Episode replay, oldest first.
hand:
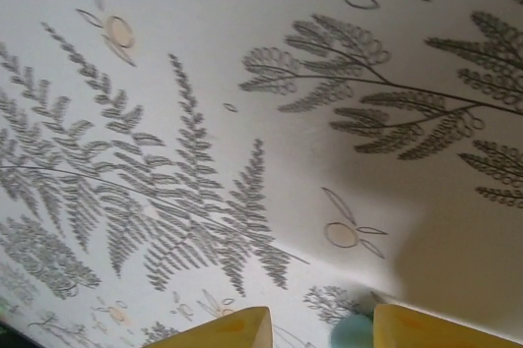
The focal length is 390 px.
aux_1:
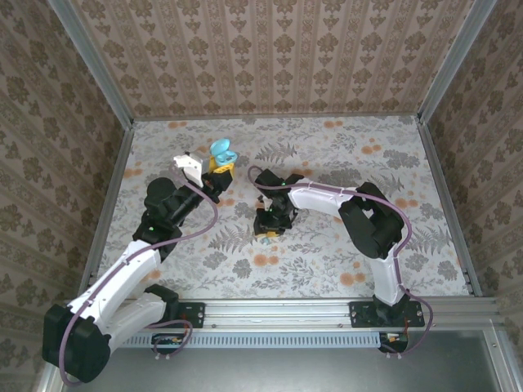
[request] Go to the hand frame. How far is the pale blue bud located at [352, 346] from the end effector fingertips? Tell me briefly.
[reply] Close to 0.5in.
